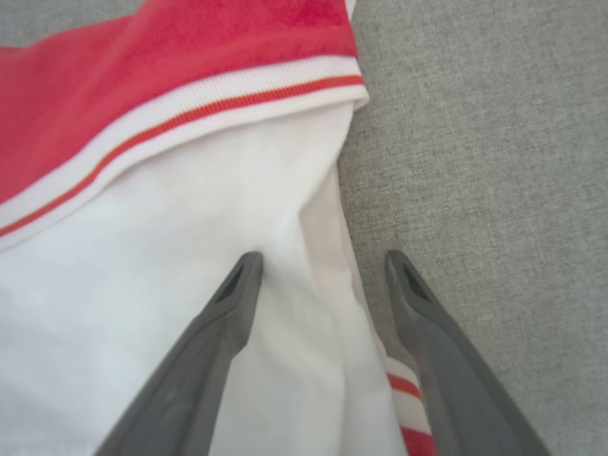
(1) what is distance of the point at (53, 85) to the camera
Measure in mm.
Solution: Approximately 105 mm.
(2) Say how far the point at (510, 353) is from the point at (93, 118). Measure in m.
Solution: Approximately 0.147 m.
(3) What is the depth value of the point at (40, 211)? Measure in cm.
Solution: Approximately 10.1 cm.
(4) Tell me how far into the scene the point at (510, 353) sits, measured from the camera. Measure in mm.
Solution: Approximately 92 mm.
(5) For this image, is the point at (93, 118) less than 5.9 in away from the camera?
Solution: Yes.
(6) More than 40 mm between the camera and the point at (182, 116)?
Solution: Yes.
